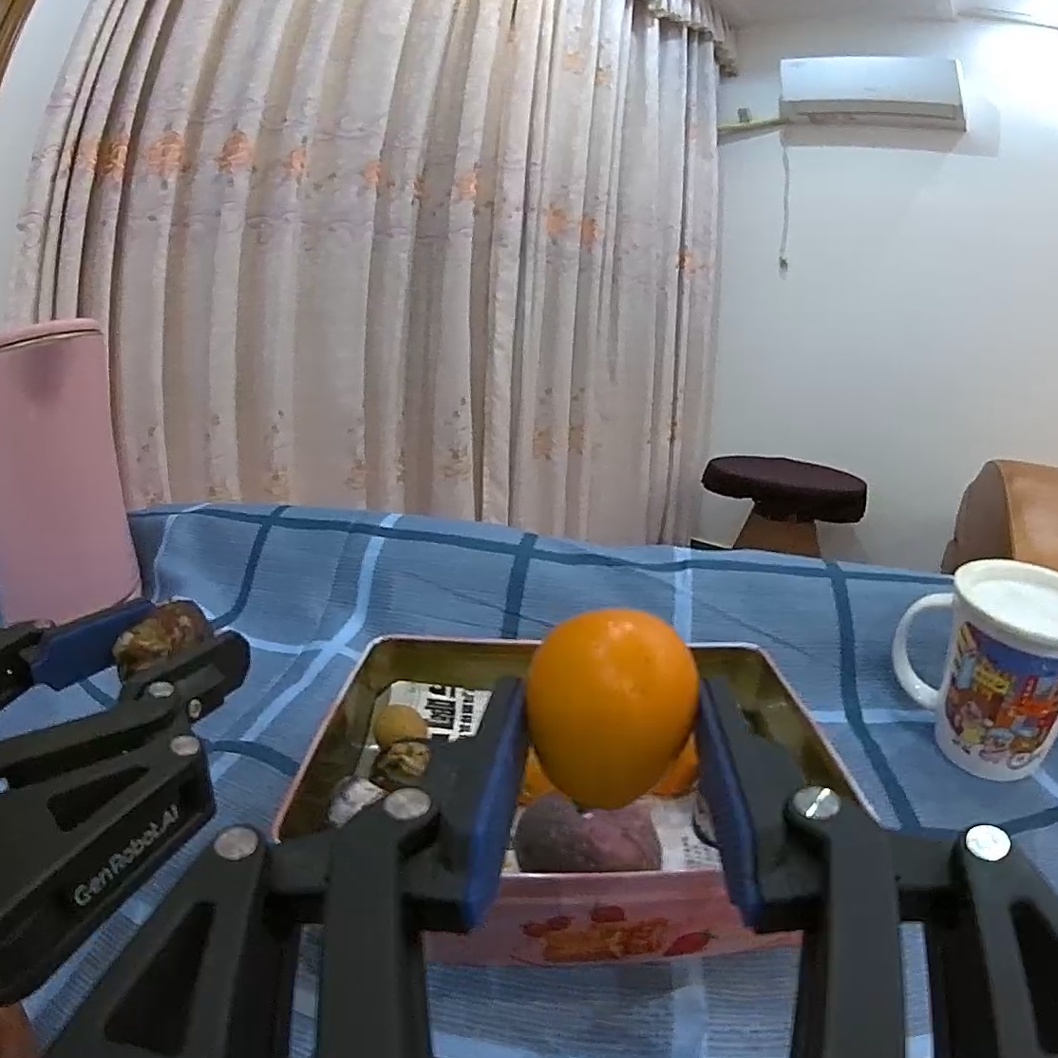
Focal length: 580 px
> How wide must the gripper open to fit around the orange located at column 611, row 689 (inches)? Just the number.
1.3
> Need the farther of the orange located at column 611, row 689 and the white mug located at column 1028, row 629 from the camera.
white mug
